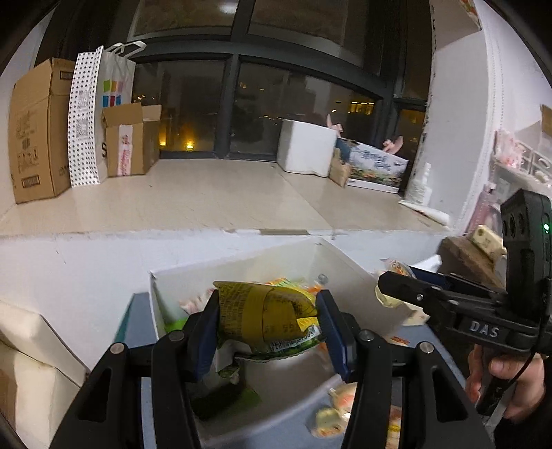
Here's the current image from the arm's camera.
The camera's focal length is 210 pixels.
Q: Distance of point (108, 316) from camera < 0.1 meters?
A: no
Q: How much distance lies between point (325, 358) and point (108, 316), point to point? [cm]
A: 45.3 centimeters or so.
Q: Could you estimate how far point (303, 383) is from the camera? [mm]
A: Point (303, 383) sits about 243 millimeters away.
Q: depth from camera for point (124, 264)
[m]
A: Roughly 0.300 meters.
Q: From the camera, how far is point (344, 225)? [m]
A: The camera is 0.413 meters from point (344, 225).
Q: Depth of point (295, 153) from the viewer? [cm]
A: The camera is 66.2 centimeters from point (295, 153).
